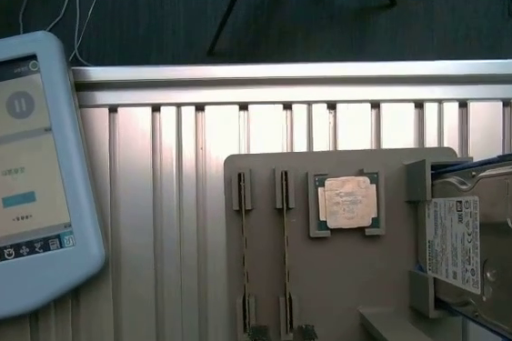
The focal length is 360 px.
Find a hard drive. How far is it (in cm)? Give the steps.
Position in the image: (487, 214)
Opposite edges: (488, 161), (488, 327)
Apparent size = 327 − 161 = 166 px
True size ≈ 10.2 cm
Depth = focal length × true size / apparent size = 360 × 10.2 / 166 = 22.1 cm
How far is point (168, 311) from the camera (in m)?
0.328
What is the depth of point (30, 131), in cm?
29.7
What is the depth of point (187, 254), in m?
0.328
